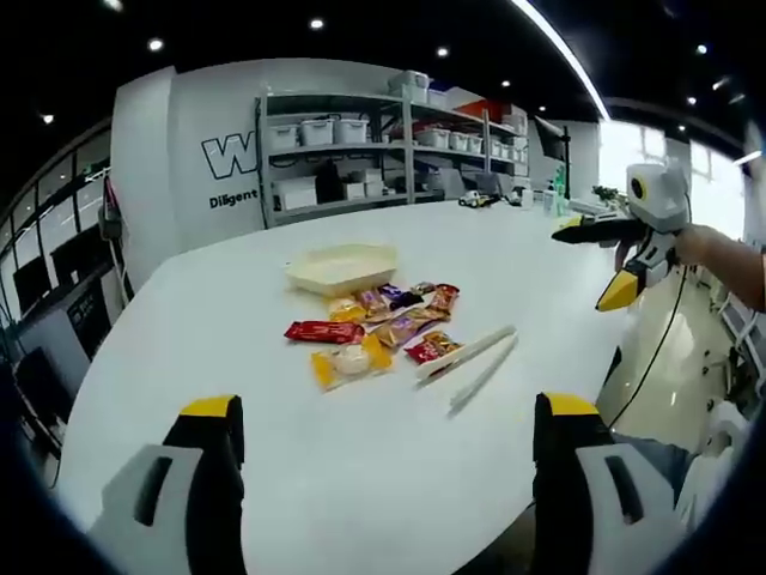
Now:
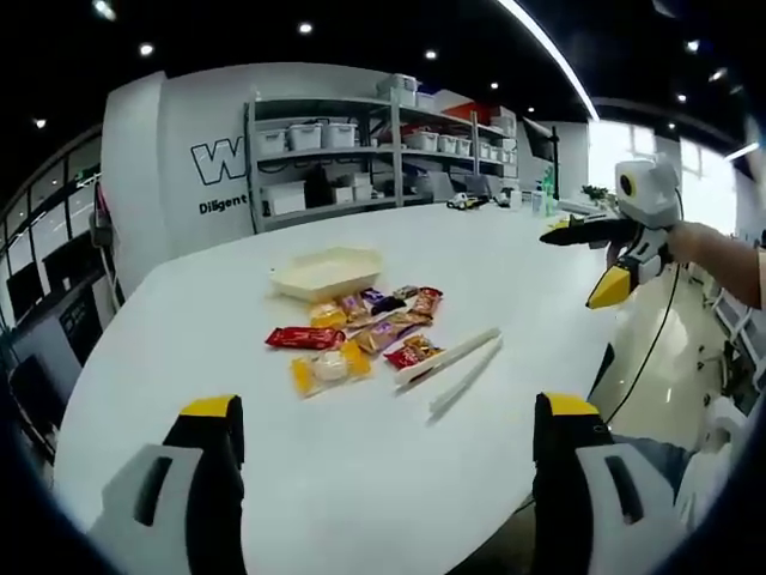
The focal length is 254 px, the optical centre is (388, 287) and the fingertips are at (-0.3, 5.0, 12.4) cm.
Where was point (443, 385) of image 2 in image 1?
[461, 381]
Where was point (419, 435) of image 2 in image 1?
[434, 433]
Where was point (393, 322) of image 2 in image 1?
[412, 318]
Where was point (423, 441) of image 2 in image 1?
[437, 439]
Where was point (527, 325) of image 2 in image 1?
[539, 324]
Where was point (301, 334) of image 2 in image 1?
[320, 328]
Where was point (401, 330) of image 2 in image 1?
[420, 325]
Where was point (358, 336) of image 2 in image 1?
[378, 330]
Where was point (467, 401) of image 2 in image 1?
[482, 399]
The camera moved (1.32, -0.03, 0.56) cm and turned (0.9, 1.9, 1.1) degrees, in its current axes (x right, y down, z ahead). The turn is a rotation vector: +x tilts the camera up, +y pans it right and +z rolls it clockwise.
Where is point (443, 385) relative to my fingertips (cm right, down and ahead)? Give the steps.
Same point in image 1: (461, 381)
Lens distortion: too large to triangulate
Estimated depth: about 22.5 cm
Right of the camera: about 5.3 cm
Down from the camera: about 9.3 cm
From the fingertips = (right, down, depth) - fingertips = (5.3, 9.3, 22.5) - (-0.3, 5.0, 12.4) = (5.6, 4.3, 10.1) cm
If I closed now, would that point be between the fingertips? no
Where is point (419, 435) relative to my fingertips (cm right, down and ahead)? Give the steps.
Same point in image 1: (434, 433)
Lens distortion: too large to triangulate
Estimated depth: about 17.6 cm
Right of the camera: about 2.5 cm
Down from the camera: about 11.8 cm
From the fingertips = (right, down, depth) - fingertips = (2.5, 11.8, 17.6) - (-0.3, 5.0, 12.4) = (2.8, 6.8, 5.2) cm
If I closed now, would that point be between the fingertips? no
